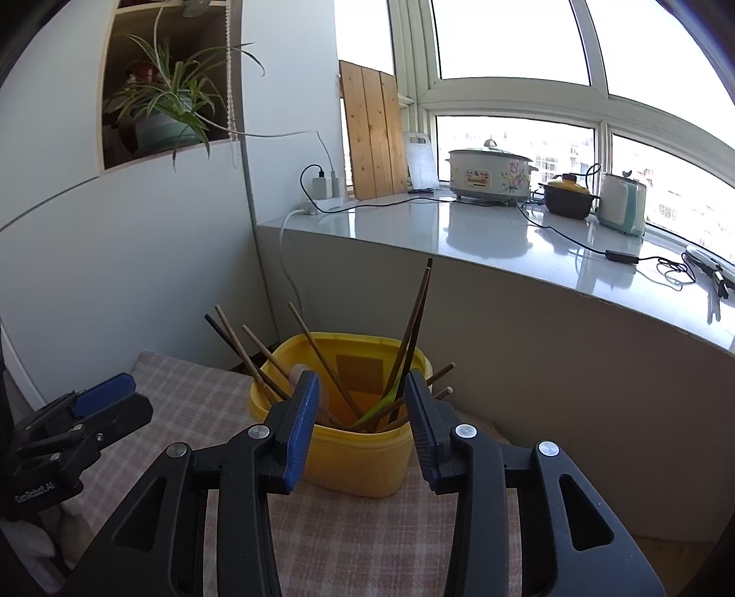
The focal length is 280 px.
Q1. Which is closer to the camera if you compare the chopsticks located at (413, 331) and the dark pot located at (570, 197)?
A1. the chopsticks

Q2. Nearer to camera: the potted plant located at (169, 109), or the wooden board located at (375, 137)?
A2. the potted plant

Q3. Depth check: which is nearer the camera, the spot at (421, 358) or the spot at (506, 466)?
A3. the spot at (506, 466)

Q4. If I'm looking through this camera, how far away is the white counter located at (505, 239)? In centimetres, please. No need to be exact.
A4. 38 cm

Q5. Out of the spot at (507, 374) and the spot at (453, 225), which is closer in?
A5. the spot at (507, 374)

Q6. I'm checking: the flowered cooker located at (489, 177) further than 30 cm from the camera? Return a boolean.
A6. true

